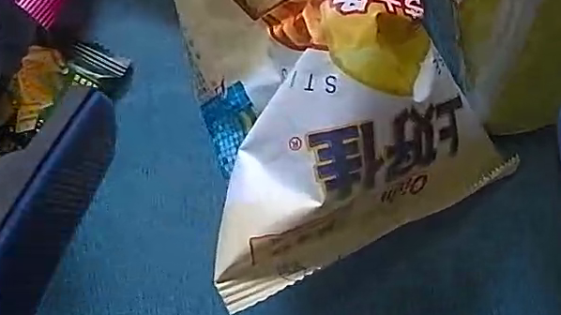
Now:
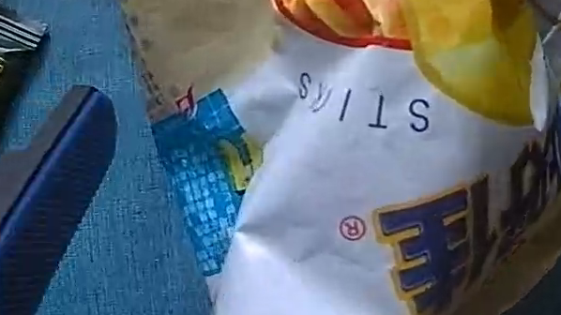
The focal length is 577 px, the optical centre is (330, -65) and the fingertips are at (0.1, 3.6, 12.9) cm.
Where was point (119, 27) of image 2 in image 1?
[180, 47]
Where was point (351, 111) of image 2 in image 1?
[296, 82]
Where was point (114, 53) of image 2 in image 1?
[175, 72]
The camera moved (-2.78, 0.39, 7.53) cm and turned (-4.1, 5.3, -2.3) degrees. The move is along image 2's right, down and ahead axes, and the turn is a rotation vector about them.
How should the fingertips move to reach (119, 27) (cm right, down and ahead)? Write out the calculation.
Match in image 1: (180, 47)
Lens distortion: too large to triangulate
Depth ≈ 16.5 cm
Right of the camera ≈ -6.4 cm
Down from the camera ≈ 2.8 cm
From the fingertips = (right, down, depth) − fingertips = (-6.4, 2.8, 16.5) − (0.1, 3.6, 12.9) = (-6.5, -0.8, 3.6) cm
Between the fingers? no
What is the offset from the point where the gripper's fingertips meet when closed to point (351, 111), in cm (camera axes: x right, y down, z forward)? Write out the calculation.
Match in image 1: (296, 82)
Lens distortion: small
Without the rotation = (296, 82) rotated by (4.1, -5.3, 2.3) degrees = (238, 37)
Shift in x = 238 − 351 = -113 px
Pixels from centre = 238 − 330 = -92 px
Depth = (focal length × move right − pixels from centre × move ahead) / shift = (577 × (-2.78) − (-92) × 7.53) / (-113) = (-1604.06 − (-692.76)) / (-113) = -911.3 / (-113) = 8.1 cm
Right of the camera = (x − centre x) × depth / focal length = (351 − 330) × 8.1 / 577 = 0.3 cm
Down from the camera = (y − centre y) × depth / focal length = (111 − (-65)) × 8.1 / 577 = 2.5 cm
From the fingertips = (right, down, depth) − fingertips = (0.3, 2.5, 8.1) − (0.1, 3.6, 12.9) = (0.2, -1.1, -4.8) cm
Between the fingers? no
